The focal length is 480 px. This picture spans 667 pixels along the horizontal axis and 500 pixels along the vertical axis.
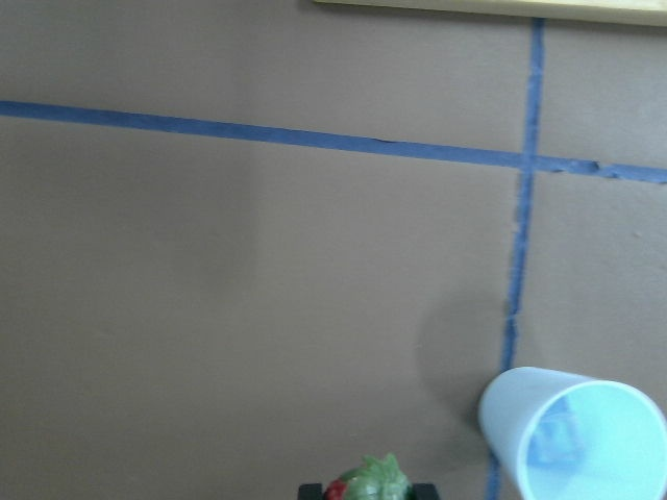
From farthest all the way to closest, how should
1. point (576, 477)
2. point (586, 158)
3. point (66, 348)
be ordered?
point (586, 158) → point (66, 348) → point (576, 477)

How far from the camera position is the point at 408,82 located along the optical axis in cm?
32.0

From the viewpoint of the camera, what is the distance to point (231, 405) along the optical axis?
0.309 m

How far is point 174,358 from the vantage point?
30.8cm

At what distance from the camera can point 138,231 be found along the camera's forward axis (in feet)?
1.011

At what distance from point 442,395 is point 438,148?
162mm

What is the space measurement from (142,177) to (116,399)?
141mm

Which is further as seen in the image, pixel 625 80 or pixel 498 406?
pixel 625 80

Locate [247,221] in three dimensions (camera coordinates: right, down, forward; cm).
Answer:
(-5.6, -2.0, 31.2)

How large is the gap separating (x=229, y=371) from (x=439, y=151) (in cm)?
19.7

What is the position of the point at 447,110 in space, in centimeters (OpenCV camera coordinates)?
(7.5, -9.4, 32.1)

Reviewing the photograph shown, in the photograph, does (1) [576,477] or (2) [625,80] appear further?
(2) [625,80]

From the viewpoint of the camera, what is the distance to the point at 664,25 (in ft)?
1.070

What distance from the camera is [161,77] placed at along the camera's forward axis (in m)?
0.311

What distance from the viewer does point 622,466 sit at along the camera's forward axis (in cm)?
26.4

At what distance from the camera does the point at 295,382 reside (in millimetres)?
311

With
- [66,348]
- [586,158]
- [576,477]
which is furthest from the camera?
[586,158]

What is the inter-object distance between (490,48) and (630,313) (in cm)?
20.1

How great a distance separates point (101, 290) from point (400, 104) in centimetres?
22.6

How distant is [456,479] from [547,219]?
182 millimetres

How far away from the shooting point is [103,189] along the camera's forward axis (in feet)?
1.009

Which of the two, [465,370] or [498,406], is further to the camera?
[465,370]

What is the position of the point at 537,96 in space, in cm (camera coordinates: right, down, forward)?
(13.6, -10.5, 32.5)
